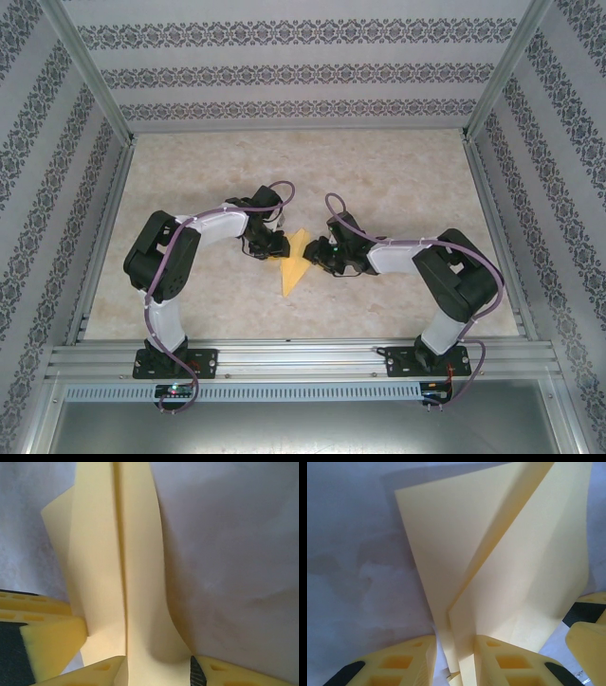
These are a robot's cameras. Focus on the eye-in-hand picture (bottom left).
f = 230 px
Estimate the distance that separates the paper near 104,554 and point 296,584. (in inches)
3.3 in
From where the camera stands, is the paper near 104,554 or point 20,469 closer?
the paper near 104,554
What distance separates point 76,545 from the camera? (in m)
0.130 m
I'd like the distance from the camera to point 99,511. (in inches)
4.3 in
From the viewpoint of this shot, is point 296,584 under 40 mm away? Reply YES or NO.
NO
